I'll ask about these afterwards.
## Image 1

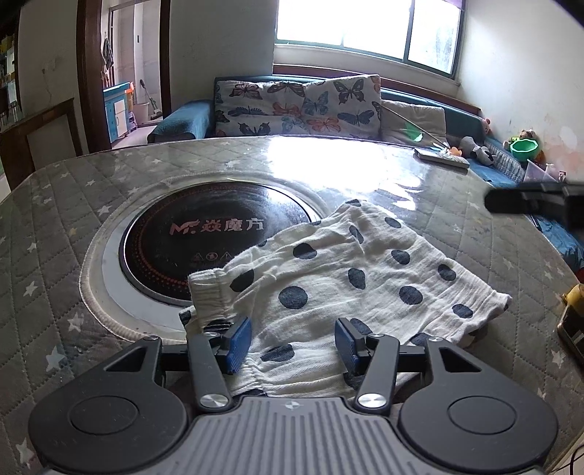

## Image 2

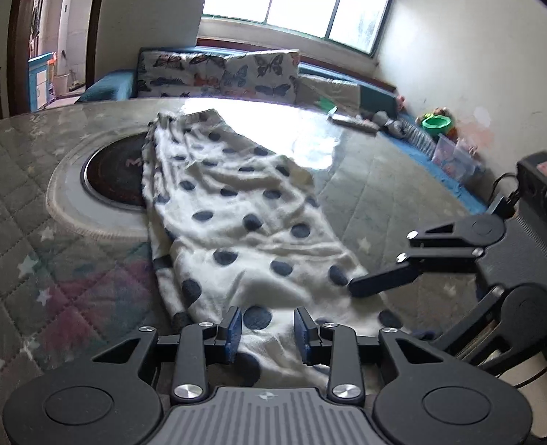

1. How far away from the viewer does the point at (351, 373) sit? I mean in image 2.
Around 0.064 m
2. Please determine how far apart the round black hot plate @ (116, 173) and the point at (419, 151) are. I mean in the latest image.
Around 2.278 m
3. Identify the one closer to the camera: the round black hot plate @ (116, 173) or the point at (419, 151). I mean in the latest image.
The round black hot plate @ (116, 173)
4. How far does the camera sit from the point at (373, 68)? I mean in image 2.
Around 2.752 m
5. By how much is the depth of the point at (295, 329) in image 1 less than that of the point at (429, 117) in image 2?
1.825 m
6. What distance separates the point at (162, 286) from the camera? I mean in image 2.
Around 0.178 m
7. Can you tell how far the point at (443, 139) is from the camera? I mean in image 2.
Around 1.783 m
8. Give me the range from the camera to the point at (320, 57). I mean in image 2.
Around 2.511 m
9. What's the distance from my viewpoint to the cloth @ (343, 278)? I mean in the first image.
Around 0.215 m
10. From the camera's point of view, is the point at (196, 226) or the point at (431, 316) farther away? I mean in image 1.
The point at (196, 226)
